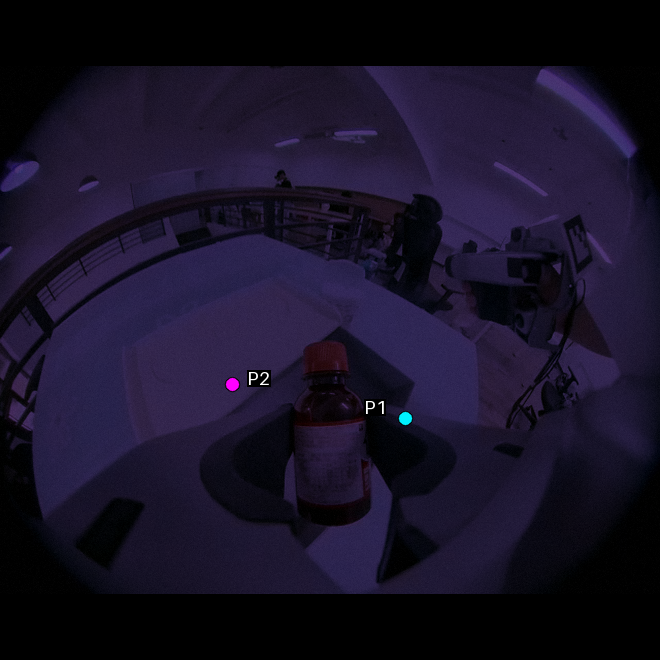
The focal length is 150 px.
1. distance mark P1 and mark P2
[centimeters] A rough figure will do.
about 14 centimeters
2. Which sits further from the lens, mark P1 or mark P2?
mark P2
